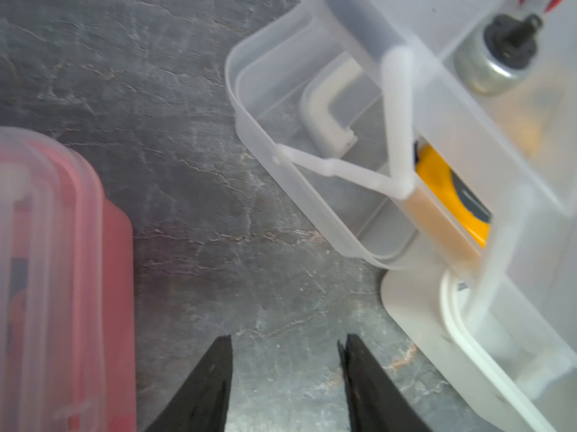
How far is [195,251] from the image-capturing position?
0.168 m

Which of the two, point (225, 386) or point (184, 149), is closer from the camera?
point (225, 386)

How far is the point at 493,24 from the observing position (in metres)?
0.097

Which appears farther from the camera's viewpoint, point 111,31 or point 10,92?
point 111,31

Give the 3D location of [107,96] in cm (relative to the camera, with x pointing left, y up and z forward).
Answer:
(13.1, 8.1, 17.0)

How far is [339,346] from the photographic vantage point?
0.605 ft

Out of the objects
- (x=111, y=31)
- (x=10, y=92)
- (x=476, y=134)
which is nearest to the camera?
(x=476, y=134)

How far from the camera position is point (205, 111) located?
18.9 cm

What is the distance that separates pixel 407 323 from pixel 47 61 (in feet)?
1.029

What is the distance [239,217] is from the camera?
181 millimetres

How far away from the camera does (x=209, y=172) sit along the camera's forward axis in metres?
0.181

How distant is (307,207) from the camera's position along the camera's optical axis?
0.610 feet

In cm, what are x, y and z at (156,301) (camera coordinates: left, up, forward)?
(8.5, -5.2, 15.5)

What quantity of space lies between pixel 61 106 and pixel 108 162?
0.048m

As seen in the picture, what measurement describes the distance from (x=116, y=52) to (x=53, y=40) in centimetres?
3.9

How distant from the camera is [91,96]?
167 millimetres

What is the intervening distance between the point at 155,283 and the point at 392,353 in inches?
7.23
